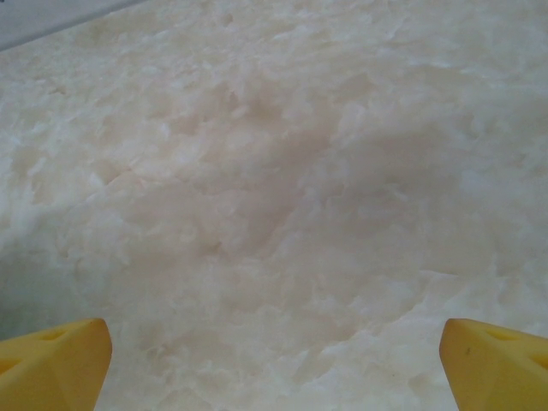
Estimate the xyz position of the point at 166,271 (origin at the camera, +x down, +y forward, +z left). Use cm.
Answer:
(5.0, 27.4, 8.8)

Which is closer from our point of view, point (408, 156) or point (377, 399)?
point (377, 399)

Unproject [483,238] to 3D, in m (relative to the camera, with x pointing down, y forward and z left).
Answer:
(0.019, 0.218, -0.137)

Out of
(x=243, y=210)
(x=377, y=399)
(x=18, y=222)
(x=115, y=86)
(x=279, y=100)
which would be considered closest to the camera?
(x=377, y=399)

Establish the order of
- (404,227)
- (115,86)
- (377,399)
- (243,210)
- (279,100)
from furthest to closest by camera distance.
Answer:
(115,86)
(279,100)
(243,210)
(404,227)
(377,399)

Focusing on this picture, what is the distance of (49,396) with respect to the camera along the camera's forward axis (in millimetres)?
70

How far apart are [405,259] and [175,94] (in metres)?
0.272

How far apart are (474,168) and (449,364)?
0.616 ft

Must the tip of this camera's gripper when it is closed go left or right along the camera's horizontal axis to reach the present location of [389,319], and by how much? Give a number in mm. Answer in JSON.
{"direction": "right", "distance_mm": 73}

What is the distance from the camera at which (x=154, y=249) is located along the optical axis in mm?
285

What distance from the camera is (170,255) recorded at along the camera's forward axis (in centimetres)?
27.9

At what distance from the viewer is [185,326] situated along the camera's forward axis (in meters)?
0.252

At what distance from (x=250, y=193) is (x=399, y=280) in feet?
0.432

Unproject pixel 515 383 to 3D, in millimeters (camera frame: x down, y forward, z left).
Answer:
(35, 67, -48)

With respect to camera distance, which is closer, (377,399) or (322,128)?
(377,399)

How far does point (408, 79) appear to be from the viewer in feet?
0.913

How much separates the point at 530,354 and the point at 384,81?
0.258 metres

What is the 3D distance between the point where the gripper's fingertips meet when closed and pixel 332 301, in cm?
14.5

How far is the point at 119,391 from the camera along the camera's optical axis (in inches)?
9.75

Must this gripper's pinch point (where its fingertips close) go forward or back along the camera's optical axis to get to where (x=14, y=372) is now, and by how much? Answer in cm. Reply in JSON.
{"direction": "back", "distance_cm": 3.0}

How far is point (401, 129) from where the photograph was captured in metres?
0.263

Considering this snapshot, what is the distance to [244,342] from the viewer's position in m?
0.236

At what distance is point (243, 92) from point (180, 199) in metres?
0.120

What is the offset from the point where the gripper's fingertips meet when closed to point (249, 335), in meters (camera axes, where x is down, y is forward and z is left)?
(0.053, 0.144, 0.018)

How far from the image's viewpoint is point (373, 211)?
0.804 ft

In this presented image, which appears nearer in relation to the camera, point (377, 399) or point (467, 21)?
point (377, 399)

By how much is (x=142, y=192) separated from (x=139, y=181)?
1.3 cm
